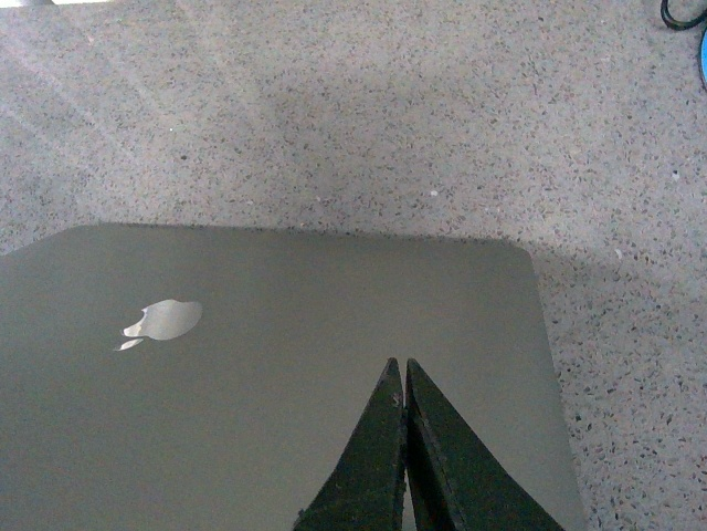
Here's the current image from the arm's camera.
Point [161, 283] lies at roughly 28.4 centimetres from the camera.
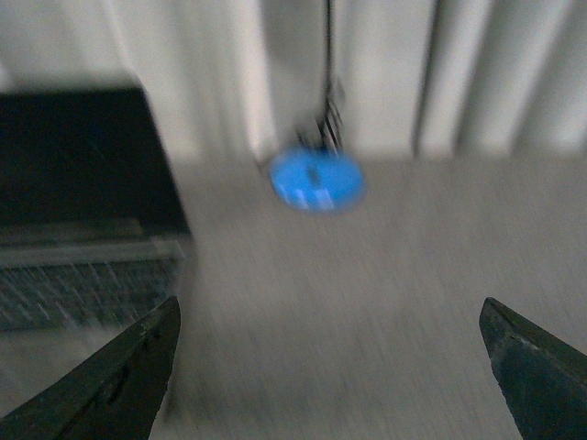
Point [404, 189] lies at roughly 54.4 centimetres from the camera.
